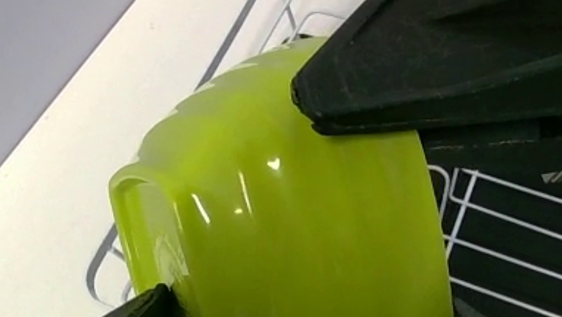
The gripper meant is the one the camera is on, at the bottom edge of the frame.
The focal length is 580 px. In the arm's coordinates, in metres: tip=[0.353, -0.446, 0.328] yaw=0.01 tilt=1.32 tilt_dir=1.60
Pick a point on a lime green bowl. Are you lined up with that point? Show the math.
Lime green bowl: pixel (302, 264)
Spot straight below the gripper: (305, 306)
Offset right in the image ≈ 0.004 m
Offset up in the image ≈ -0.004 m
Image right, in the arm's axes = (cos(yaw), sin(yaw)) = (cos(0.01), sin(0.01)) = (1.000, 0.010)
Image up, in the arm's axes = (-sin(yaw), cos(yaw)) = (-0.010, 1.000)
Move = offset right × image right + offset up × image up = 0.004 × (1.000, 0.010) + (-0.004) × (-0.010, 1.000) = (0.004, -0.004) m
Target = tip + move = (0.353, -0.446) + (0.004, -0.004) = (0.357, -0.450) m
Length of the move = √(0.004² + (-0.004)²) = 0.006 m
Lined up (within 0.02 m)? 0.006 < 0.02, so yes
